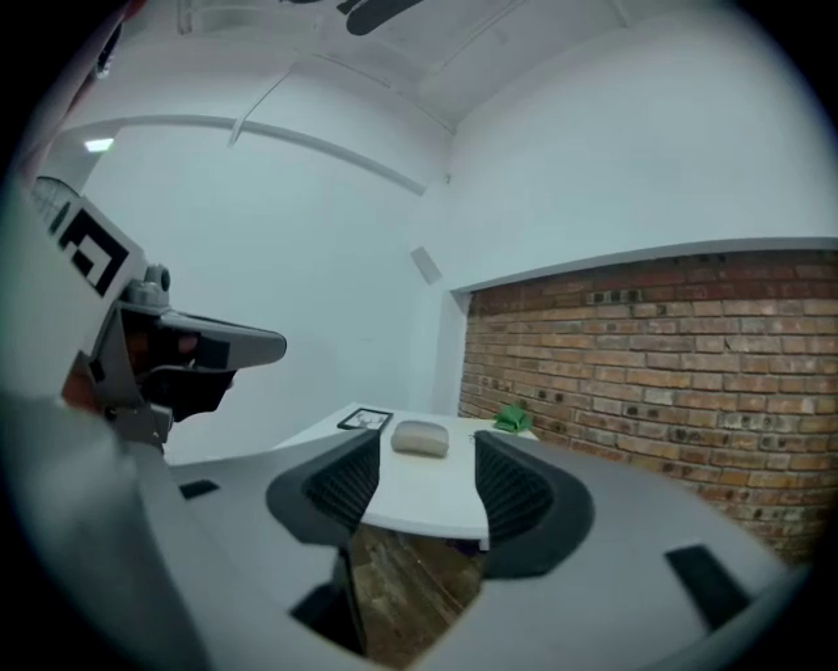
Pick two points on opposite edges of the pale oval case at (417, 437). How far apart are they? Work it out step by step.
Physical span ≈ 15.4 cm
Edges: (393, 433), (448, 442)
Apparent span = √((448 − 393)² + (442 − 433)²) = 56 px
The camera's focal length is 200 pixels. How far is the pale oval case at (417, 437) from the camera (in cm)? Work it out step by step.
Depth = focal length × physical span / apparent span = 200 × 15.4 / 56 = 55.0 cm
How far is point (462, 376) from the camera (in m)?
1.185
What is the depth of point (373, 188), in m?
1.053
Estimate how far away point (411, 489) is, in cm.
35.8
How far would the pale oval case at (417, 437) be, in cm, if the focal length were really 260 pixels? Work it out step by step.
Depth = focal length × physical span / apparent span = 260 × 15.4 / 56 = 71.5 cm
